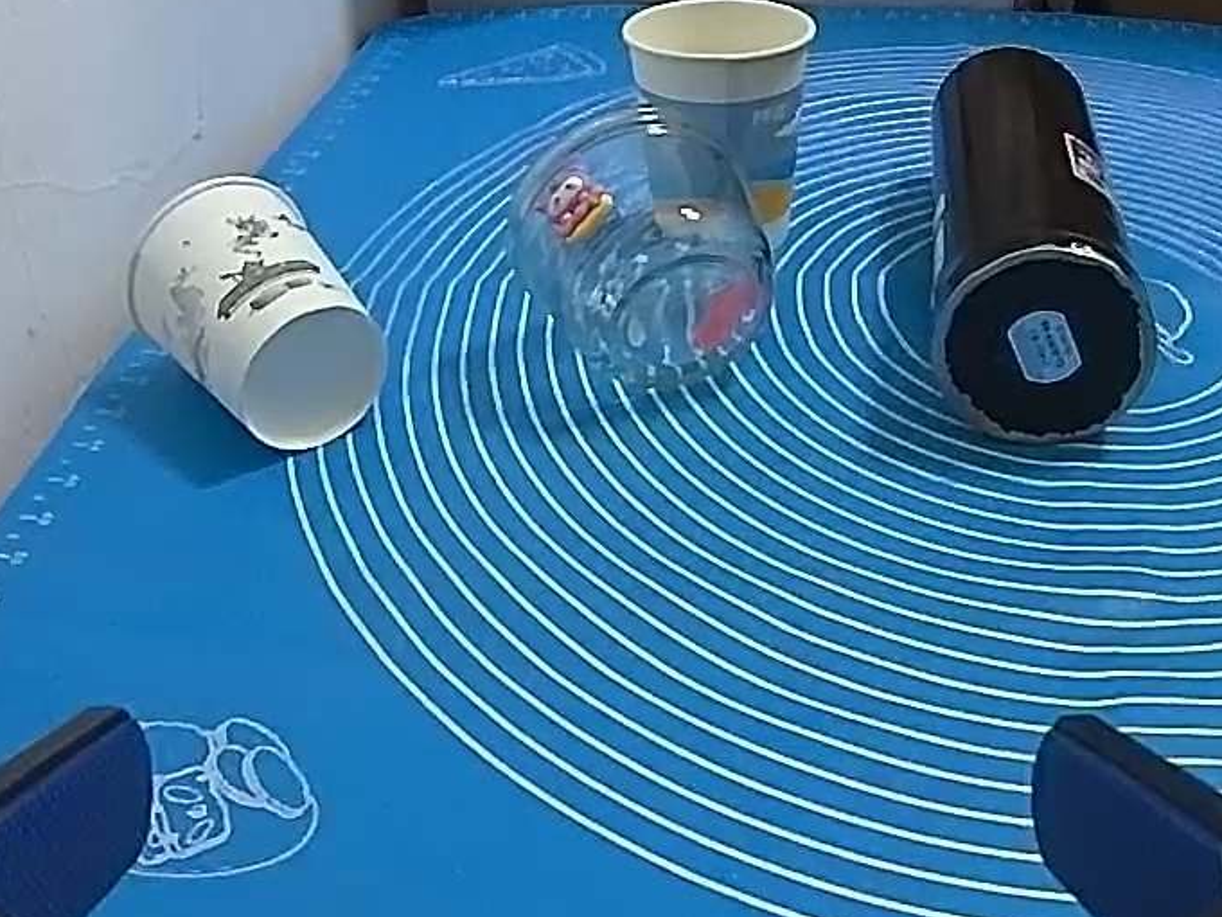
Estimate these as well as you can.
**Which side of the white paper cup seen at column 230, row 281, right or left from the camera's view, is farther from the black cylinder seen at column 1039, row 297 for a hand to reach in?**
left

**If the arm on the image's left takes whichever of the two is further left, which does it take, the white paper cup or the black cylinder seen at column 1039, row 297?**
the white paper cup

